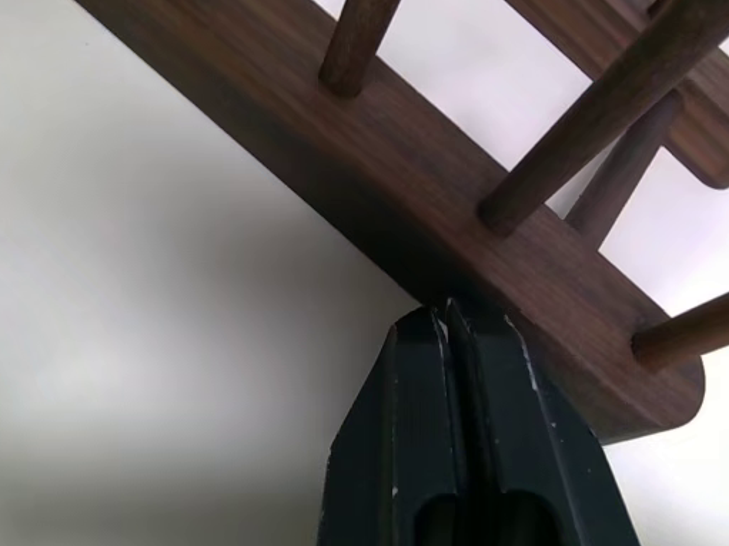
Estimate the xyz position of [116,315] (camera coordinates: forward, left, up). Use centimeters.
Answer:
(10.0, 4.3, -0.8)

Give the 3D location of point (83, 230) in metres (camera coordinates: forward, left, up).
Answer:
(0.104, 0.051, 0.008)

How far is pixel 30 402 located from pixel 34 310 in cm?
1.6

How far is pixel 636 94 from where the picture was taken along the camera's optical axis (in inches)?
2.64

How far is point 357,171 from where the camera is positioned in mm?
93

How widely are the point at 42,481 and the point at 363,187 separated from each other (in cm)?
6.8

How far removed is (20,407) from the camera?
0.297 ft

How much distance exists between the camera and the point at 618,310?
0.317ft

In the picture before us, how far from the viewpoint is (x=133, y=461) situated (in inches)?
3.61

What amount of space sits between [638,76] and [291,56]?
0.188 ft

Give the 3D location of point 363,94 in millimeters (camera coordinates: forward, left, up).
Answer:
(98, 0, 31)

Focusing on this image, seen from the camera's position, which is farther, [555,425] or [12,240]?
[12,240]

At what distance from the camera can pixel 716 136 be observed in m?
0.165

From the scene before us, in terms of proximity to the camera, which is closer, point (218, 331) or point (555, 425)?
point (555, 425)

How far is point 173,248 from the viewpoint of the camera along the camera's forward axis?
10.7cm

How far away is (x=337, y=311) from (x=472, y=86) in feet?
0.278

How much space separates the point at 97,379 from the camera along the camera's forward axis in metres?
0.095

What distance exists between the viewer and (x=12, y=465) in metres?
0.087

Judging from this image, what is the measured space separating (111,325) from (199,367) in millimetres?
16

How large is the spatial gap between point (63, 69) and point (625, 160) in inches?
5.07

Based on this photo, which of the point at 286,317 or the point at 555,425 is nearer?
the point at 555,425
